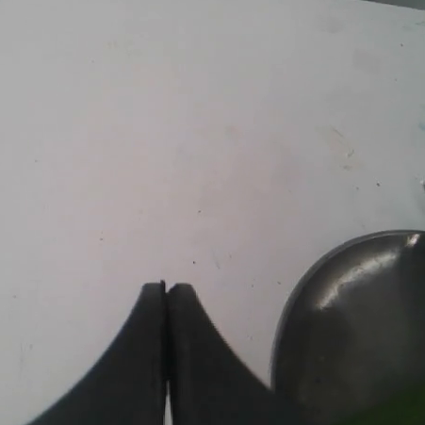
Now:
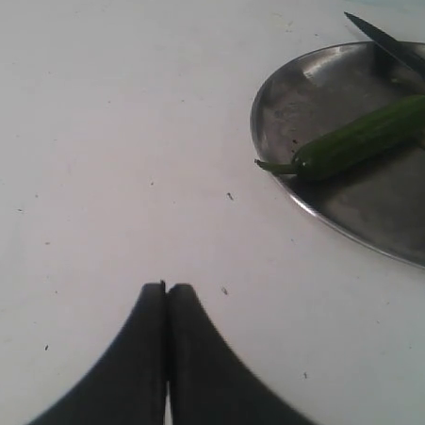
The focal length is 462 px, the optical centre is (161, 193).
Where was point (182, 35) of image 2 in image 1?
[220, 128]
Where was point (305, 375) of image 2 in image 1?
out of view
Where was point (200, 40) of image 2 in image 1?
[239, 145]
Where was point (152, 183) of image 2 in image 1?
hidden
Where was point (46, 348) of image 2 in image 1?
out of view
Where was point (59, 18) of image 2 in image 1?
[80, 54]
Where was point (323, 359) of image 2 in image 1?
out of view
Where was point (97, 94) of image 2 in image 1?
[98, 214]
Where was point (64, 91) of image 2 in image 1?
[59, 197]
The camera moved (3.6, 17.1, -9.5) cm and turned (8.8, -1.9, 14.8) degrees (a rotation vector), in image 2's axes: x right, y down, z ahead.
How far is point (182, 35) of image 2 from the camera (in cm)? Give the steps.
In image 1: (220, 128)
Lens distortion: small
Corrected for the turn = (220, 128) rotated by (-8.8, 1.9, -14.8) degrees = (225, 184)
Shift in y = 184 − 35 = 149 px
Pixels from centre = 184 − 193 = -9 px
Depth = (focal length × move down − pixels from centre × move ahead) / shift = (462 × 17.1 − (-9) × (-9.5)) / 149 = (7900.2 − 85.5) / 149 = 7814.7 / 149 = 52.4 cm
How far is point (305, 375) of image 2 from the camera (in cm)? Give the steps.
In image 1: out of view, so can't triangulate
Depth by eye ≈ 23.3 cm
